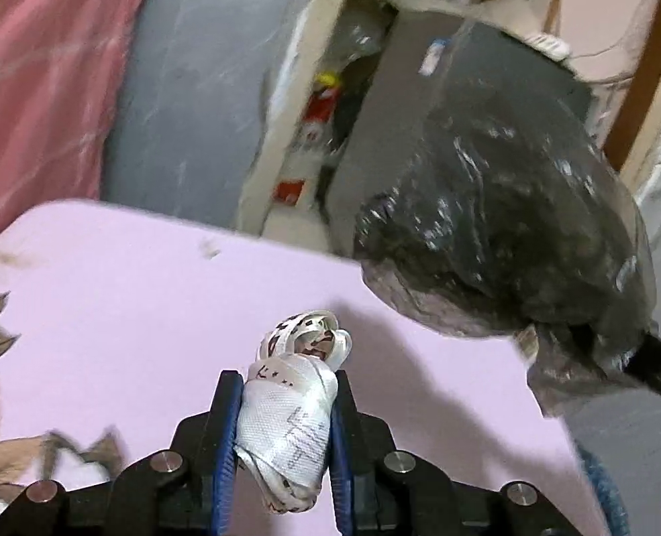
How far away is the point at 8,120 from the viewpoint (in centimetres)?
20.2

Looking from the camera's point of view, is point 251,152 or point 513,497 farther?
point 251,152

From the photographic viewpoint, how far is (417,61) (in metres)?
1.074

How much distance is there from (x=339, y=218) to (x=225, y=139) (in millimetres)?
887

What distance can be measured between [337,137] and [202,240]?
131.8cm

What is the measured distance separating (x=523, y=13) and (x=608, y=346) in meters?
1.739

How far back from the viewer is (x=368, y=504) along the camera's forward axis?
0.222 ft

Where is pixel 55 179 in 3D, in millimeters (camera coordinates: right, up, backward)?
(-225, 76, -280)

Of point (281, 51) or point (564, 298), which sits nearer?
point (564, 298)

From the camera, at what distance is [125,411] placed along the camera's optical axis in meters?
0.173

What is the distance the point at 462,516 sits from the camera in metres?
0.063

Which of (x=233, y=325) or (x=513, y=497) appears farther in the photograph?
(x=233, y=325)

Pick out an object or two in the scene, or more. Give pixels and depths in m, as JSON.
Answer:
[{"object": "pink flowered counter", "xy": [116, 310], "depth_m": 0.224}, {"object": "crumpled white wrapper", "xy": [292, 427], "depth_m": 0.094}]

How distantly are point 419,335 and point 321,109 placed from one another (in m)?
1.296

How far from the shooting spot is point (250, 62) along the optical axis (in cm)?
52.4

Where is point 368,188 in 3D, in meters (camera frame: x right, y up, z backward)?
(0.120, 0.248, -1.275)

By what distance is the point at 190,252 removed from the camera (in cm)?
29.9

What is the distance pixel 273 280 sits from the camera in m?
0.312
